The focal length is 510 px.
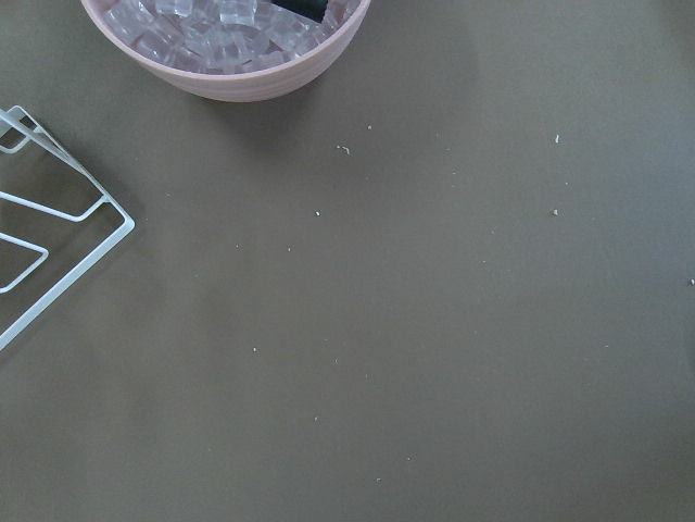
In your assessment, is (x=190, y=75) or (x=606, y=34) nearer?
(x=190, y=75)

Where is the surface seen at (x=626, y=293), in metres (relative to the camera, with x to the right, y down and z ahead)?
(0.209, 0.022, 0.380)

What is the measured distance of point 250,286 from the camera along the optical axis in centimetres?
37.7

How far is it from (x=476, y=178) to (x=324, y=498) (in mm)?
261

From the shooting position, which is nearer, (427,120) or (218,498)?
(218,498)

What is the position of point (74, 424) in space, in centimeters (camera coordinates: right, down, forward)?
(-19.4, 11.4, 35.8)

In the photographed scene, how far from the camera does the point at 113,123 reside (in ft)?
1.30

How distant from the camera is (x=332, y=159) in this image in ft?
1.29

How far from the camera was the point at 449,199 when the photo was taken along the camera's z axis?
0.39 meters

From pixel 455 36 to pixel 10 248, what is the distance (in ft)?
1.26

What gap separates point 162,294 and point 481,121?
28.0cm

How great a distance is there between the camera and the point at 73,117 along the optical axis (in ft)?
1.30

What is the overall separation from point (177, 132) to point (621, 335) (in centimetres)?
37.2

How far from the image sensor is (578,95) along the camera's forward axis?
1.333 feet

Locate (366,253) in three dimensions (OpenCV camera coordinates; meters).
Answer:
(0.014, -0.008, 0.382)

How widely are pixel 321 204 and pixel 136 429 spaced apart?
0.690 ft

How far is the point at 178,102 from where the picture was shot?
0.40 metres

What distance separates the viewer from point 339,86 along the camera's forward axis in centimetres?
40.4

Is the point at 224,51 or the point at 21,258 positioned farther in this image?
the point at 21,258

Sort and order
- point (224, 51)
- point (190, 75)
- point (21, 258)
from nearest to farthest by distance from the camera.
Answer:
point (190, 75) → point (224, 51) → point (21, 258)

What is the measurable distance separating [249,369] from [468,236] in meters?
0.19

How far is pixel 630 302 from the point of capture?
0.38 meters

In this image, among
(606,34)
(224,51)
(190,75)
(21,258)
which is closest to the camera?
(190,75)
